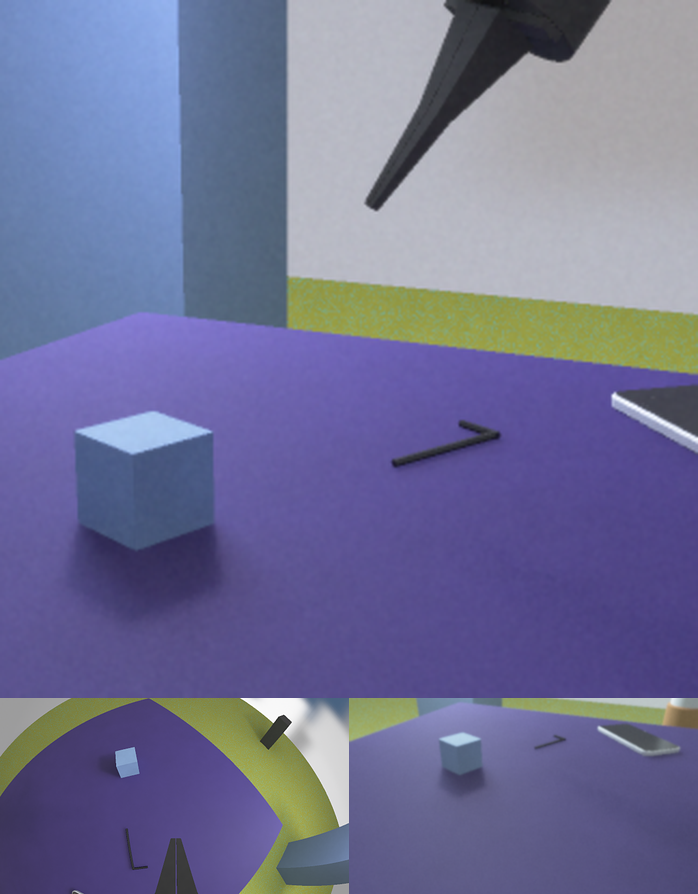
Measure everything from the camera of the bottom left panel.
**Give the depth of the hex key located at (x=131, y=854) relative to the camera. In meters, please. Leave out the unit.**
0.190

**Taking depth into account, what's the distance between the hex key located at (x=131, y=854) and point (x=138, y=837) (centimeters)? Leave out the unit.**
3.4

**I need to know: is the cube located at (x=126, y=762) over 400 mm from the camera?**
No

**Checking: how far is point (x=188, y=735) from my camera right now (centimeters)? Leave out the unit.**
33.1

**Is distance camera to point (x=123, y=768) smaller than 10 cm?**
No

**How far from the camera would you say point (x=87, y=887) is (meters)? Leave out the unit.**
0.151

